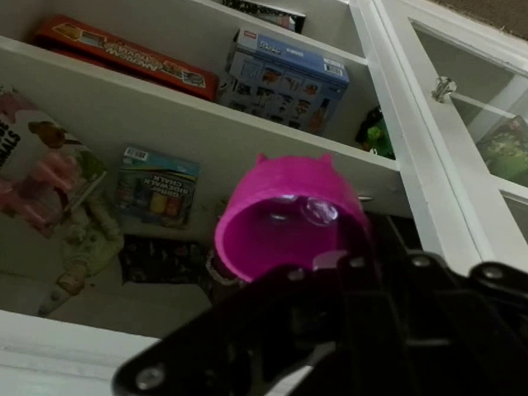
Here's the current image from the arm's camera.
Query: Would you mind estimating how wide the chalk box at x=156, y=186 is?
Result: 9.4cm
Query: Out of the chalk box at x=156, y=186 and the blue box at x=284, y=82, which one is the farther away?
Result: the blue box
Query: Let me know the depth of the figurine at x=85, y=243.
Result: 55.6cm
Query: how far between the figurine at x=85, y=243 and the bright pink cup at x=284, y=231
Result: 44.7cm
